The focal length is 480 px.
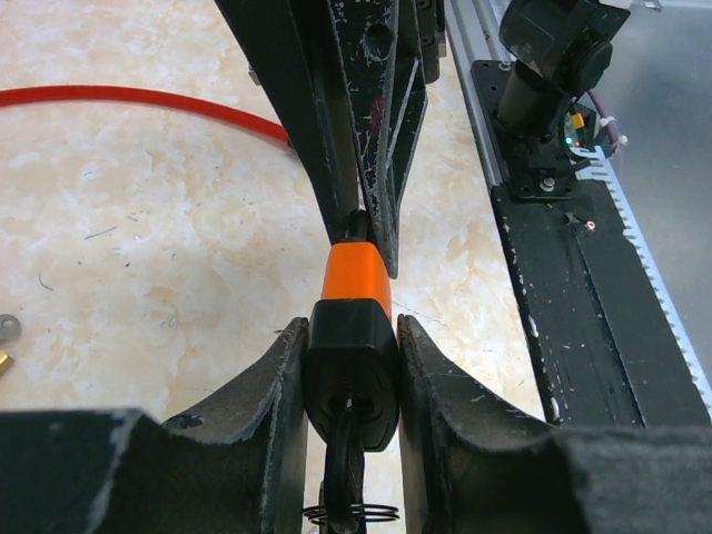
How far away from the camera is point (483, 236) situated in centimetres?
42.0

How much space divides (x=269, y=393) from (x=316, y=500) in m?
0.243

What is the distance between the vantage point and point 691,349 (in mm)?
377

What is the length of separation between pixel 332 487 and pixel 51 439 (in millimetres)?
80

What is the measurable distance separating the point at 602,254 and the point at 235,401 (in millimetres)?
411

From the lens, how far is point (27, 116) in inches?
17.16

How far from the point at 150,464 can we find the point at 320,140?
0.126m

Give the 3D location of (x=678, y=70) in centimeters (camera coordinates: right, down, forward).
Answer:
(39.2, -23.9, 58.1)

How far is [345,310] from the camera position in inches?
4.60

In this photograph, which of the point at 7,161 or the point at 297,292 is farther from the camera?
the point at 7,161

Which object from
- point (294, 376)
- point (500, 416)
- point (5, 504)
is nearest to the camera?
point (5, 504)

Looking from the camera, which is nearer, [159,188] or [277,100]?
[277,100]

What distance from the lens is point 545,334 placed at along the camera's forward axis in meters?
0.374

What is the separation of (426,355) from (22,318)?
338 mm

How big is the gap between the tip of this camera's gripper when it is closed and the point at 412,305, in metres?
0.231

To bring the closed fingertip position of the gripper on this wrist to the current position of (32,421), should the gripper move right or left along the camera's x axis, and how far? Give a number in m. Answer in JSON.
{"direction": "left", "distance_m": 0.022}

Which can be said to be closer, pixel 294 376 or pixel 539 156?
pixel 294 376

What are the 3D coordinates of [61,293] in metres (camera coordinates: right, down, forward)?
(-0.215, 0.019, 0.349)

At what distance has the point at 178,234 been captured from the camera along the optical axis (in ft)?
1.267

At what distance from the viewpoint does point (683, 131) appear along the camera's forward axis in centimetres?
52.0

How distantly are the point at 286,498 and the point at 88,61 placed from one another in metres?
0.538

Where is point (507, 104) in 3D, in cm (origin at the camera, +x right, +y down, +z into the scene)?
(14.5, -15.6, 45.9)

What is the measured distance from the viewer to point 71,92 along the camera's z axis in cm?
44.8

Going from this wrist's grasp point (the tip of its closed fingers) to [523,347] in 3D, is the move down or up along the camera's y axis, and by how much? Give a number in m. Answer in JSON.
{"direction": "down", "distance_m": 0.042}

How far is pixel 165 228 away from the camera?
15.28 inches

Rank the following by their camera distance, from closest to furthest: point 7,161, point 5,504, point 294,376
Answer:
point 5,504 < point 294,376 < point 7,161

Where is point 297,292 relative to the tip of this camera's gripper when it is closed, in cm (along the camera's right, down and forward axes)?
(-4.4, 0.0, 22.2)
